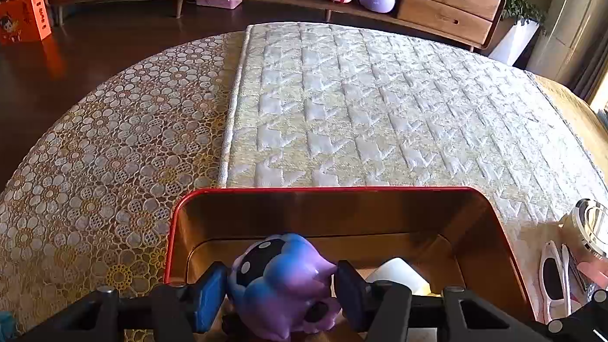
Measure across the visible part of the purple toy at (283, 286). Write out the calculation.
True span: about 4.7 cm
Edge pixels: (267, 237), (298, 331)
Span in the image = sqrt((298 - 267)^2 + (331 - 237)^2) = 99 px
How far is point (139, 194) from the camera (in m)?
0.238
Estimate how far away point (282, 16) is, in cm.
154.4
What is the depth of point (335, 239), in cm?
21.1
